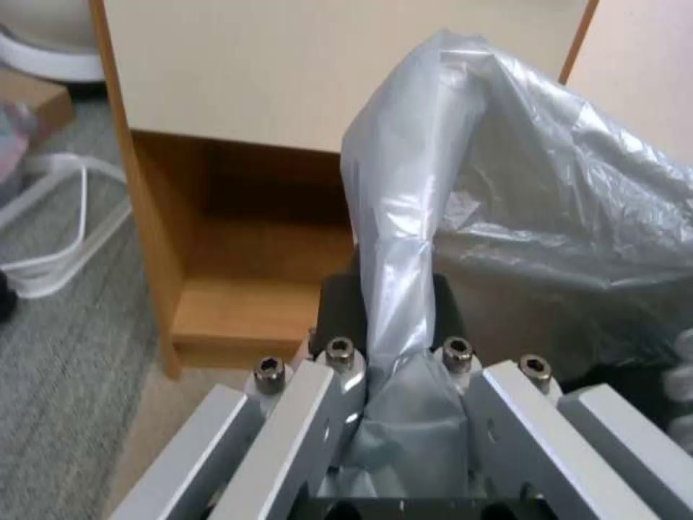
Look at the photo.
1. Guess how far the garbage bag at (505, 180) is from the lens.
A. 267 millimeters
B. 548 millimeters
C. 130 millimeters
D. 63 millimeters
C. 130 millimeters
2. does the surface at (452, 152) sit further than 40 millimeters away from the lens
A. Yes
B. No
A. Yes
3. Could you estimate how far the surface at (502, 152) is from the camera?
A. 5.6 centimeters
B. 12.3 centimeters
B. 12.3 centimeters
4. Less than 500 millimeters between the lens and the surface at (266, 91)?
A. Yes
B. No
A. Yes
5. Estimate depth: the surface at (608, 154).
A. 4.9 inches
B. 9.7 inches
A. 4.9 inches
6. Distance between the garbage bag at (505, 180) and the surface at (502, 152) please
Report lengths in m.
0.011 meters
